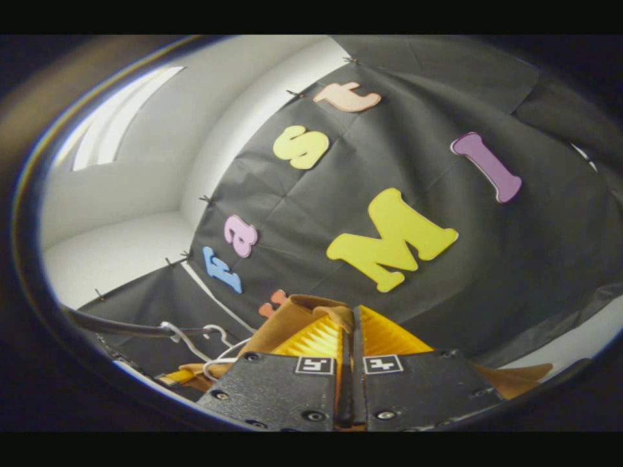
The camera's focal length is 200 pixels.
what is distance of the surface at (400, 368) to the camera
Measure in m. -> 0.054
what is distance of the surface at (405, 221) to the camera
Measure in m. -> 0.507
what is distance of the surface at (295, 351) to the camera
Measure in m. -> 0.085
